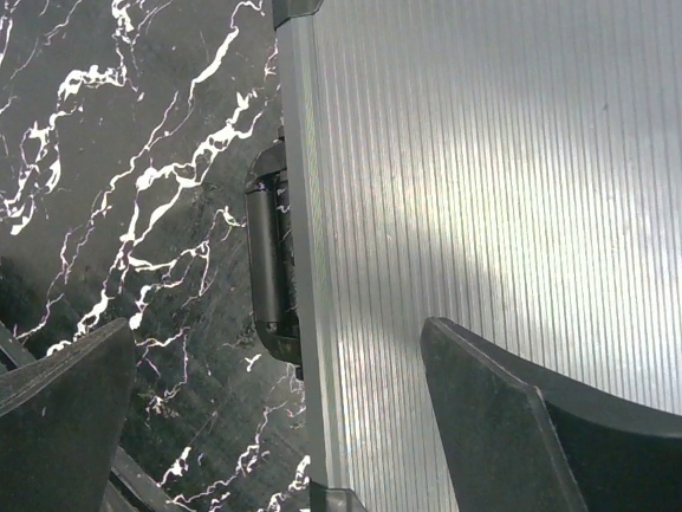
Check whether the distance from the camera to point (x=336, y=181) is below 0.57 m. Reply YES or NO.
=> YES
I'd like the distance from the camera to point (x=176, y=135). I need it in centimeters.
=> Roughly 37.5 cm
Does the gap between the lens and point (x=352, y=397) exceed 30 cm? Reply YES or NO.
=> NO
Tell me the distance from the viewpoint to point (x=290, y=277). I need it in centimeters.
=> Roughly 34.3 cm
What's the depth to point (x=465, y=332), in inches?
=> Roughly 5.1 in
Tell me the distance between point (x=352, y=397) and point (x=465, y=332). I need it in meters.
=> Roughly 0.133 m
